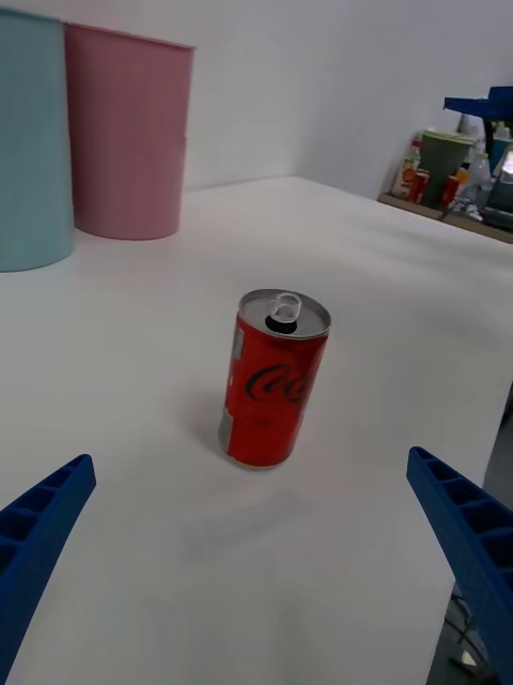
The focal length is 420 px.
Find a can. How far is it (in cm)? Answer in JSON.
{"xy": [271, 380], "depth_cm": 22.6}
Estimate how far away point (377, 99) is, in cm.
119.5
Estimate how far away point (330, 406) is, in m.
0.33
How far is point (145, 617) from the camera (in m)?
0.18
